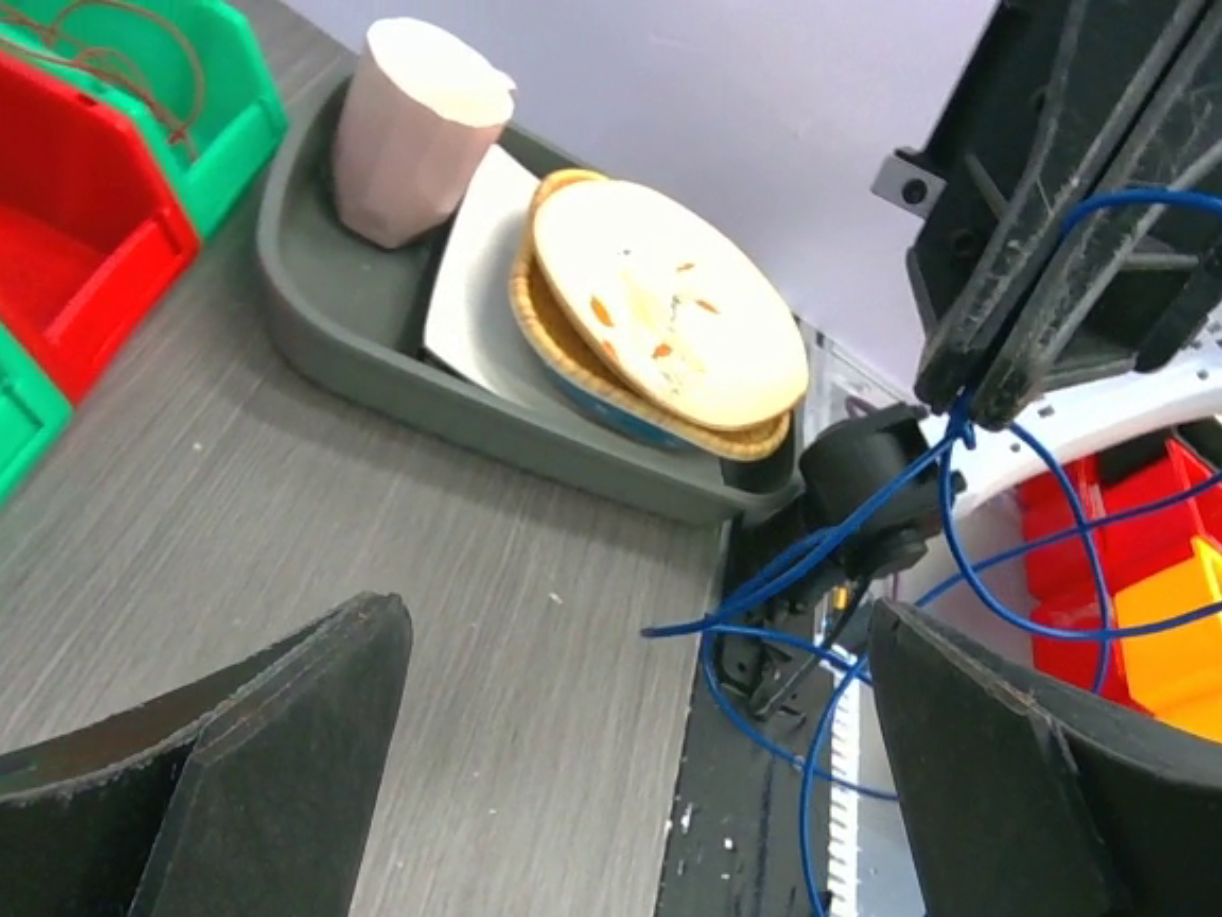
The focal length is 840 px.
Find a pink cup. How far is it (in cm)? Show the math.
Pixel: (410, 128)
Endpoints: (346, 228), (460, 39)
Size in the image = √((460 − 346)² + (228 − 39)²) = 221 px
True size ≈ 12.8 cm
Depth = focal length × true size / size in the image = 840 × 12.8 / 221 = 48.7 cm
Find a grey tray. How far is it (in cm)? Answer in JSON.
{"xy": [505, 414], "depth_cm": 43.1}
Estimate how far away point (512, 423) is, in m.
0.444
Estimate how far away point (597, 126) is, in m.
0.677
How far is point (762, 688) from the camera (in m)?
0.505
